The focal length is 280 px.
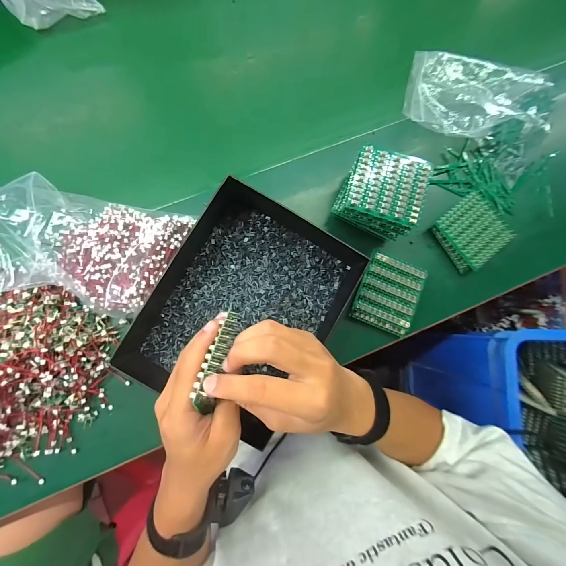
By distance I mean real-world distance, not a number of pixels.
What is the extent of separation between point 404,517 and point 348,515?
0.159 feet

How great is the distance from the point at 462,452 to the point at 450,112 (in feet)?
1.411

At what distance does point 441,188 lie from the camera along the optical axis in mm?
417

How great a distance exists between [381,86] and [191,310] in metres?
0.549

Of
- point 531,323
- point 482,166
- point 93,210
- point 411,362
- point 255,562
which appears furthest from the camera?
point 531,323

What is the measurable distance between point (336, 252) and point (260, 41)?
0.552 metres

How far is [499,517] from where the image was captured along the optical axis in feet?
0.729

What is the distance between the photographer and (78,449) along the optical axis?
35.2 centimetres

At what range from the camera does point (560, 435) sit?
540 millimetres

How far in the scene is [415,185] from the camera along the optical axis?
13.06 inches

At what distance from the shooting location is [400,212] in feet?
1.076

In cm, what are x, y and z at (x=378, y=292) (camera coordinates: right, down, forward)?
(12.9, 1.3, 37.9)

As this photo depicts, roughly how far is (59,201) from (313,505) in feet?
1.473

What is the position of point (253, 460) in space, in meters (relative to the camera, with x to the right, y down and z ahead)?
(-0.046, 0.270, 0.425)

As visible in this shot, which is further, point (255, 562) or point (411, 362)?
point (411, 362)

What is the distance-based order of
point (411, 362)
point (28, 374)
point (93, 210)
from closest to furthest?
point (28, 374)
point (93, 210)
point (411, 362)

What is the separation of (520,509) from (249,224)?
1.220ft

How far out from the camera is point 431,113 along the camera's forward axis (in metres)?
0.390

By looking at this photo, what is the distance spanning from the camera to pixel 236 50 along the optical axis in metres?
0.600

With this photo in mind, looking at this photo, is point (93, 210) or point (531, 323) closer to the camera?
point (93, 210)

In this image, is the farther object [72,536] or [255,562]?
[72,536]

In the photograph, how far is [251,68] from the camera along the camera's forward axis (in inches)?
24.12

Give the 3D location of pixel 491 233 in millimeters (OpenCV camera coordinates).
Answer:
(296, -70, 396)
